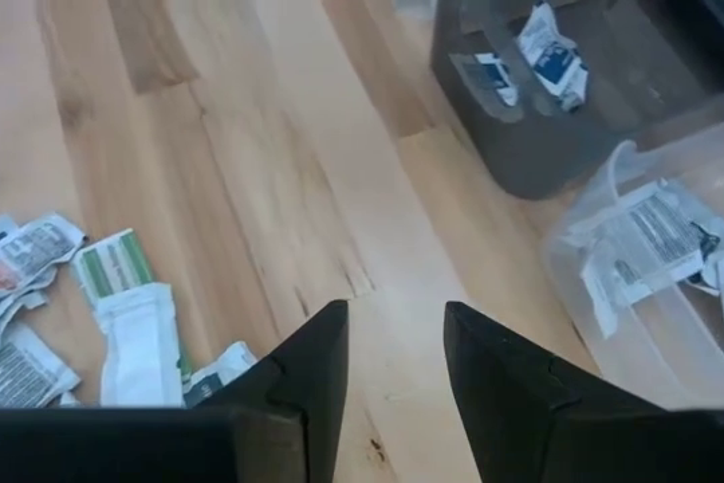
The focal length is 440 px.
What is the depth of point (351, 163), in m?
0.251
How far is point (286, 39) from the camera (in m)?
0.278
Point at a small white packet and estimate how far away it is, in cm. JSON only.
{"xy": [136, 314], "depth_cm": 21.3}
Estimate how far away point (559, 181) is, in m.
0.220
